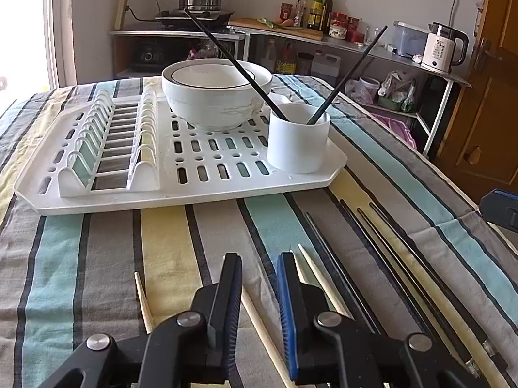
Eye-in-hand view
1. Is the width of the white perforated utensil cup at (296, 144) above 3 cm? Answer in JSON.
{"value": true}
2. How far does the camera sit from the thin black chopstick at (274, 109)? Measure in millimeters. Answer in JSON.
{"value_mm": 325}
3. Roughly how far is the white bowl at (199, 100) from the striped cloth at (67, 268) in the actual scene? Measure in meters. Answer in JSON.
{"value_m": 0.239}
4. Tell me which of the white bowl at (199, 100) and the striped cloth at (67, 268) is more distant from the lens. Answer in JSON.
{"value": "white bowl"}
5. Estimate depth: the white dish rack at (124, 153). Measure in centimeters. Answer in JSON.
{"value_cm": 33.9}
